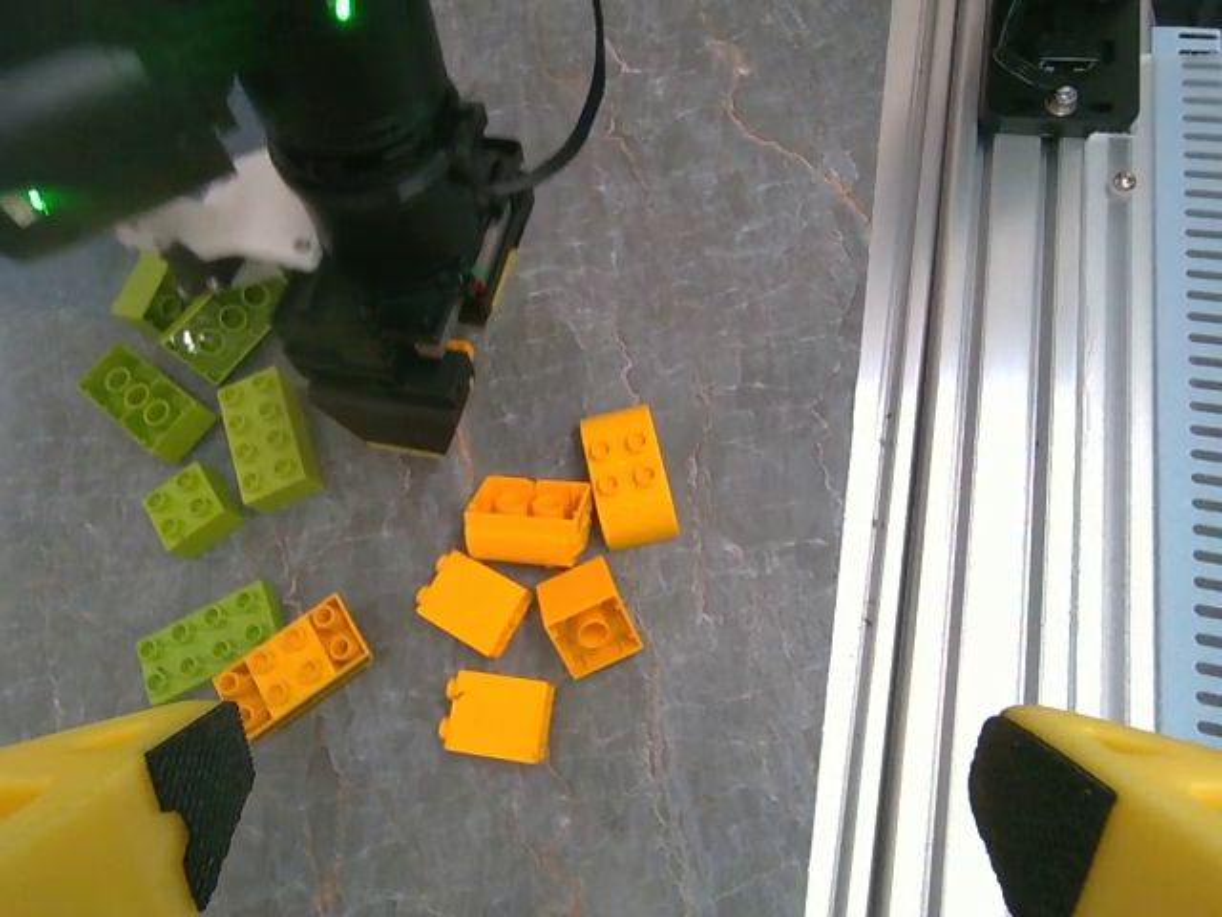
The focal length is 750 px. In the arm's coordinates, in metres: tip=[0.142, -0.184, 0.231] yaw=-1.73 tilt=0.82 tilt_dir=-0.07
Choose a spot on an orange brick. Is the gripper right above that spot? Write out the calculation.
Orange brick: pixel (587, 621)
Going straight down, the gripper lands at: (677, 740)
Gap right in the picture: about -0.034 m
Gap up in the picture: about 0.045 m
Picture right, in the arm's axes = (cos(yaw), sin(yaw)) = (cos(-1.73), sin(-1.73)) = (-0.159, -0.987)
Picture up, in the arm's axes = (-sin(yaw), cos(yaw)) = (0.987, -0.159)
Move = gap right * picture right + gap up * picture up = -0.034 * (-0.159, -0.987) + 0.045 * (0.987, -0.159) = (0.050, 0.026) m
Goal = tip + move = (0.142, -0.184) + (0.050, 0.026) = (0.192, -0.158) m
Length of the move = sqrt(0.050^2 + 0.026^2) = 0.056 m
Lined up (within 0.02 m)? 0.056 >= 0.02, so no
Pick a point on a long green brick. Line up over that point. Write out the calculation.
Long green brick: pixel (159, 415)
Going straight down, the gripper lands at: (677, 740)
Gap right in the picture: about -0.249 m
Gap up in the picture: about 0.153 m
Picture right, in the arm's axes = (cos(yaw), sin(yaw)) = (cos(-1.73), sin(-1.73)) = (-0.159, -0.987)
Picture up, in the arm's axes = (-sin(yaw), cos(yaw)) = (0.987, -0.159)
Move = gap right * picture right + gap up * picture up = -0.249 * (-0.159, -0.987) + 0.153 * (0.987, -0.159) = (0.191, 0.221) m
Goal = tip + move = (0.142, -0.184) + (0.191, 0.221) = (0.333, 0.037) m
Length of the move = sqrt(0.191^2 + 0.221^2) = 0.292 m
Lined up already (within 0.02 m)? 0.292 >= 0.02, so no
